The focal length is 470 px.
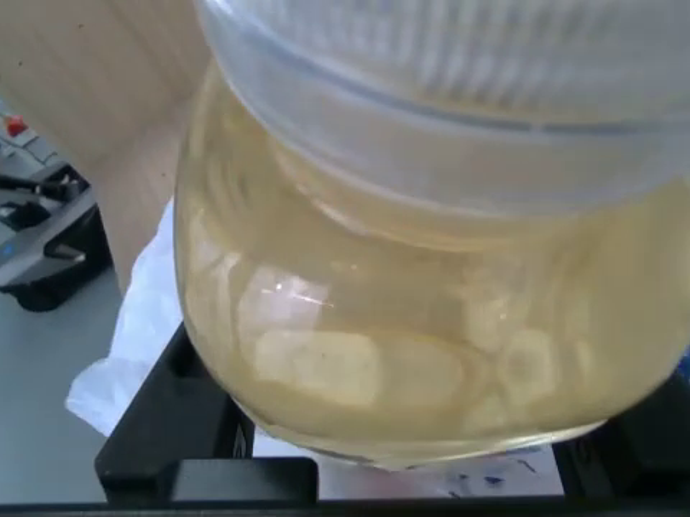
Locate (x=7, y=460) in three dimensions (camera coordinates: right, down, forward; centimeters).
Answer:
(-84.9, 50.9, 117.1)

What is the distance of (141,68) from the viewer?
479 mm

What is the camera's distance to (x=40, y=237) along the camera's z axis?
1.444 metres

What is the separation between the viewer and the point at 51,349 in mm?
1387

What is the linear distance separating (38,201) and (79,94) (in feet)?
4.321

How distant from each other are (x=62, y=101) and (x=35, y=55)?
0.045 m

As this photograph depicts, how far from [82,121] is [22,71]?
0.214ft

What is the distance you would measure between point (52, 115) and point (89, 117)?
33mm

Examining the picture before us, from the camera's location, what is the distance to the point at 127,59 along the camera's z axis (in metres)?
0.469

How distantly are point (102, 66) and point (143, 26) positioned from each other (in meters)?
0.057

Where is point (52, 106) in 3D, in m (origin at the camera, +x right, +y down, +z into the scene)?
(-0.290, -0.151, 0.461)

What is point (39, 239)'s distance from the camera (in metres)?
1.441

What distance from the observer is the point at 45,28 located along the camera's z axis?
42.5 centimetres

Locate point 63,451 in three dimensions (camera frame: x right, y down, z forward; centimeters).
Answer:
(-69.0, 47.5, 114.4)

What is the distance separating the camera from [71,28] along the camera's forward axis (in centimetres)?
43.4

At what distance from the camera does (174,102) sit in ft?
1.630

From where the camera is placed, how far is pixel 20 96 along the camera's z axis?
1.464ft
